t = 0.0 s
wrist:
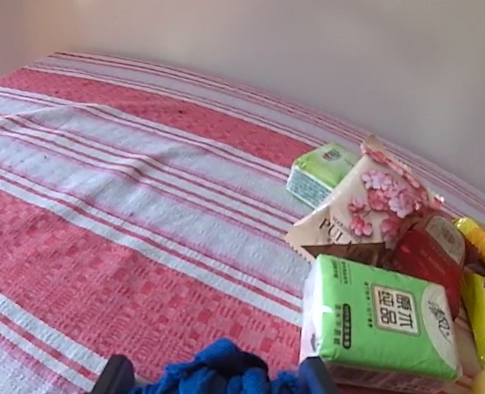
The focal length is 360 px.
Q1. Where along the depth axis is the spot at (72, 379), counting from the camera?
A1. approx. 0.104 m

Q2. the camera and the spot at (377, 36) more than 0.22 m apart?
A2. yes

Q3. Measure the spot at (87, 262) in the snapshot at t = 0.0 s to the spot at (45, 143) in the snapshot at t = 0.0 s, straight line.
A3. approx. 0.116 m

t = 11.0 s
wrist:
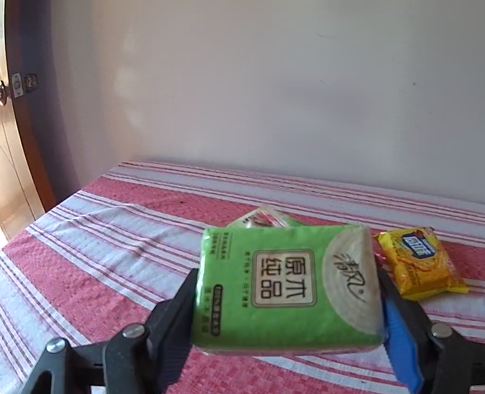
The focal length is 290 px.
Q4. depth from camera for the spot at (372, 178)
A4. approx. 0.347 m

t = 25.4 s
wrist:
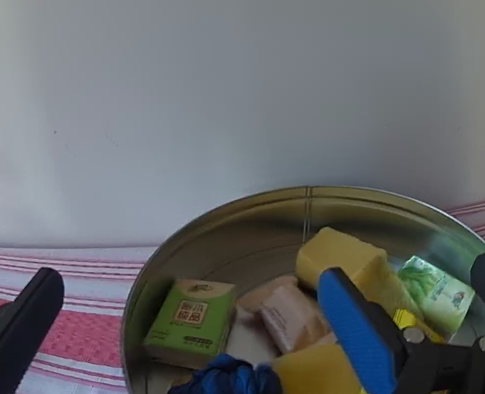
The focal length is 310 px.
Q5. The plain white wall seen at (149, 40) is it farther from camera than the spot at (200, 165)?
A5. no

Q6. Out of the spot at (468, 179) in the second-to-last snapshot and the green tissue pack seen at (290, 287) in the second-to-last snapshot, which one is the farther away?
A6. the spot at (468, 179) in the second-to-last snapshot

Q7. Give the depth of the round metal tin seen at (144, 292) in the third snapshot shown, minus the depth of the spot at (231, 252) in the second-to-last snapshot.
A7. 0.081 m

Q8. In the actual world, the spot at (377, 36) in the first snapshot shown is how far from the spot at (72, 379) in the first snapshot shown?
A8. approx. 0.357 m

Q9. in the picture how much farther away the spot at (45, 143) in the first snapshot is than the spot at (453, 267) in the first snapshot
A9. approx. 0.049 m

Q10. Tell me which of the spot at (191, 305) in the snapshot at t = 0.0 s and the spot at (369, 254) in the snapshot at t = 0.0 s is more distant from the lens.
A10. the spot at (369, 254) in the snapshot at t = 0.0 s

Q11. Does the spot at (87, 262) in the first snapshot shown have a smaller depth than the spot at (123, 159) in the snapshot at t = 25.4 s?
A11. yes

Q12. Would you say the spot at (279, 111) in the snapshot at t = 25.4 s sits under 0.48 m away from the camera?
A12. yes

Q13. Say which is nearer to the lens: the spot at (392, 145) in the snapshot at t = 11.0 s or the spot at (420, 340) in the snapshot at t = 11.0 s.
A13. the spot at (420, 340) in the snapshot at t = 11.0 s

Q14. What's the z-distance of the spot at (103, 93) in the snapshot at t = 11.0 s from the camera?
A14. approx. 0.511 m

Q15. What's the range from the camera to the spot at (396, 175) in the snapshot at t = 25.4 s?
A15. approx. 0.313 m

